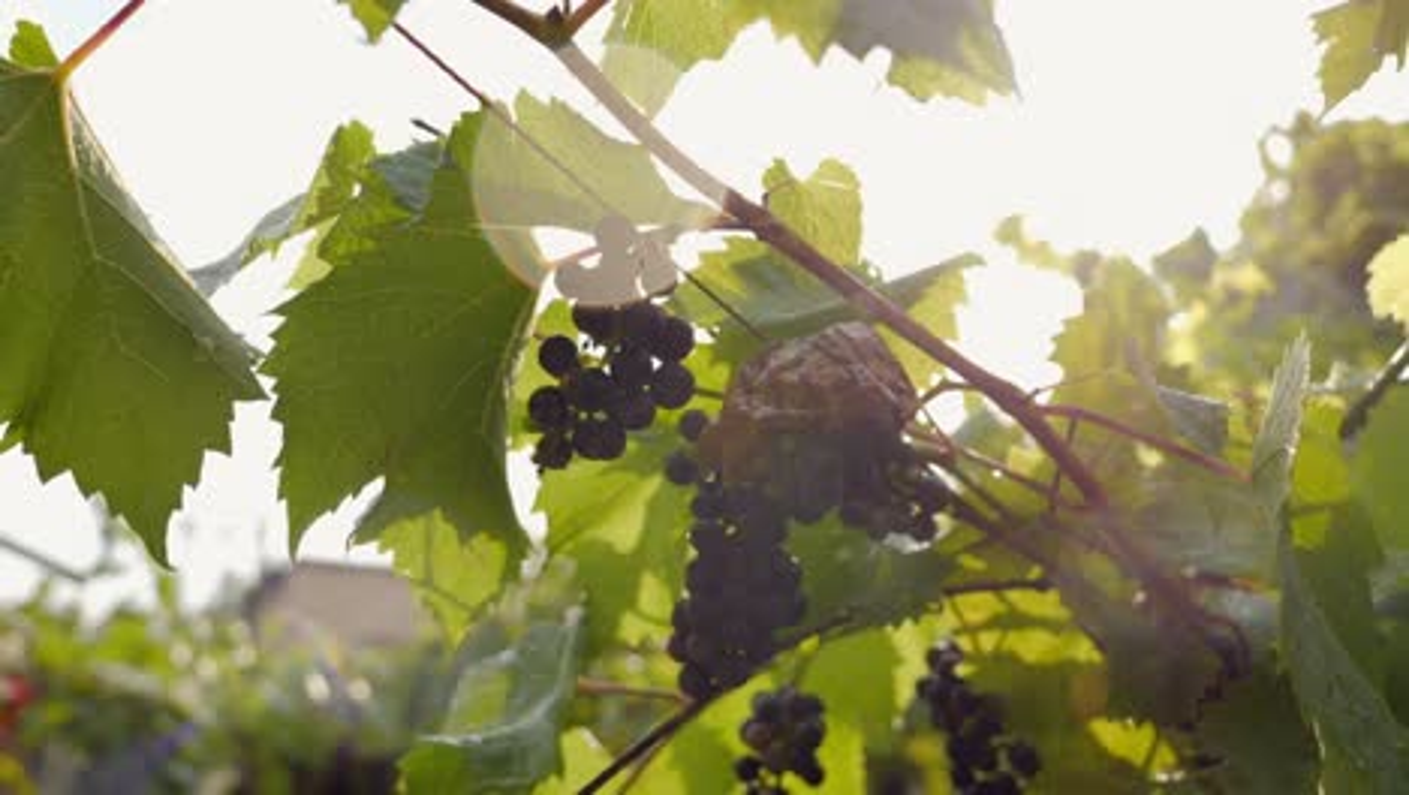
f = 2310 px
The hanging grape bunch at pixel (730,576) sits 0.891 meters from the camera.
